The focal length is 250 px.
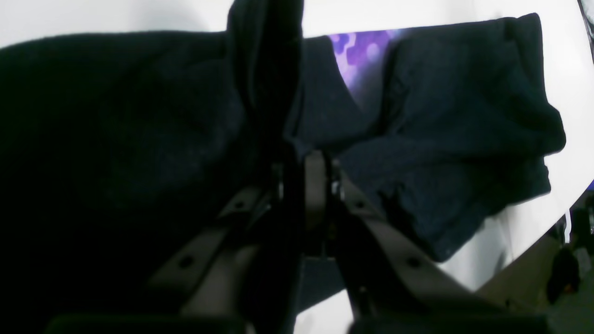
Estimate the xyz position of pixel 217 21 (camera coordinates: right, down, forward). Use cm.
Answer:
(-4.8, -8.5, 14.3)

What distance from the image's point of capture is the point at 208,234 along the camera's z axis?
73 mm

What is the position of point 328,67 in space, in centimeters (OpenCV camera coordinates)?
(1.7, -6.8, 16.7)

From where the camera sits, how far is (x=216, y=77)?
0.390ft

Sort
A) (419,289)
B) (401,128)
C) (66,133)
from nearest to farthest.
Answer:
(419,289), (66,133), (401,128)

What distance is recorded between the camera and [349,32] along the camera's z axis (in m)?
0.186

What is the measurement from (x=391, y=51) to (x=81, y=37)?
0.191m

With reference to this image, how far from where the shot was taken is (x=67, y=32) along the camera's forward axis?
0.111 m

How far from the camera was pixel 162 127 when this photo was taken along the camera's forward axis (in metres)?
0.114

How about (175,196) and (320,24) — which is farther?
(320,24)

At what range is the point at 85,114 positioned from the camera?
10.5 cm

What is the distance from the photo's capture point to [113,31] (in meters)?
0.119

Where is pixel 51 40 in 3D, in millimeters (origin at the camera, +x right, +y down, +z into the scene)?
(-108, -56, 106)

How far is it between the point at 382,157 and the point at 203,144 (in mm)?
111

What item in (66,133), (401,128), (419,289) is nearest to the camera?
(419,289)

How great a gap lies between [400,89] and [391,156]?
0.056 m

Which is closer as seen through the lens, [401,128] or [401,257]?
[401,257]

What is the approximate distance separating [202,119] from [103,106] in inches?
1.58

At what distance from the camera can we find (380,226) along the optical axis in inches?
2.95

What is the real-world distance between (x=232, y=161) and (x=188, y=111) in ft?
0.101

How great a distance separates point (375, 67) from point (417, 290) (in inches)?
6.79

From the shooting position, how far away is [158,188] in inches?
4.42
